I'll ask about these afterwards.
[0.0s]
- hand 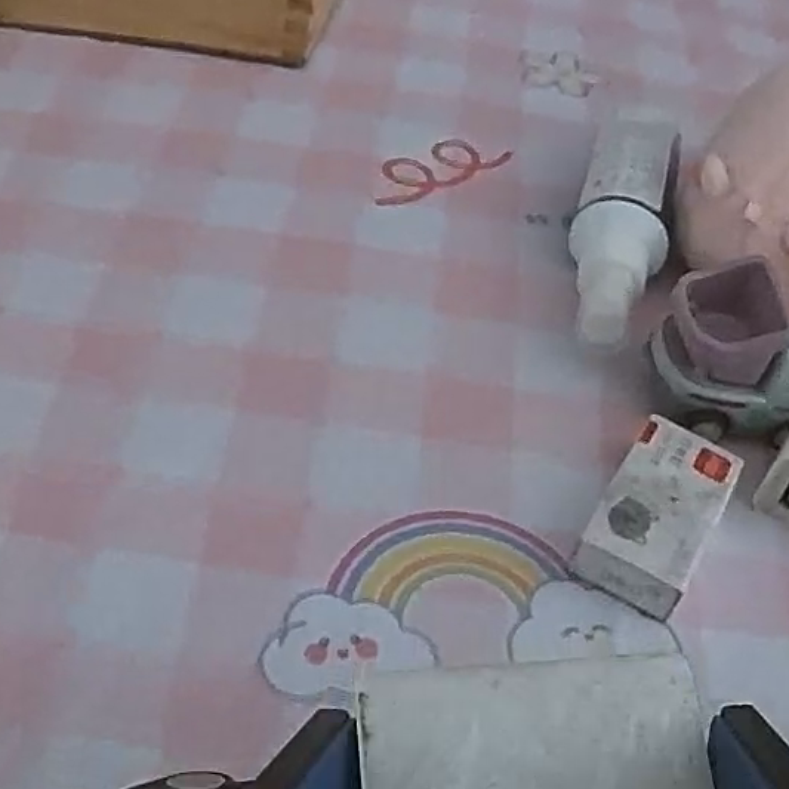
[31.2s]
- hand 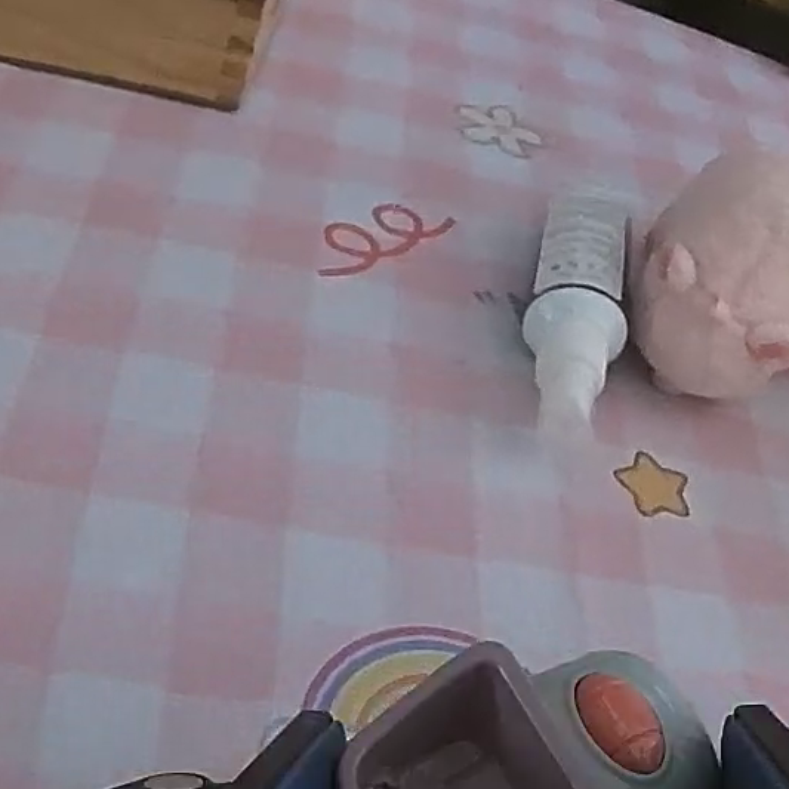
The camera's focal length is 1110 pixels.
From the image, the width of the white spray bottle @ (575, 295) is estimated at 32 millimetres.
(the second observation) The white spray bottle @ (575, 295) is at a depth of 349 millimetres.
